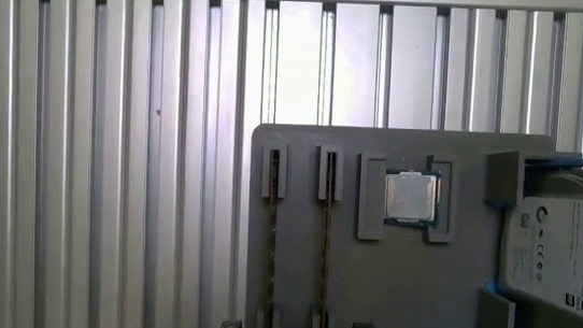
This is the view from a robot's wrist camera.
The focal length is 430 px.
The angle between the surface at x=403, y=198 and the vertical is 79°.
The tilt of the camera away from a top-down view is 4°.
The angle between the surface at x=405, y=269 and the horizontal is 1°.
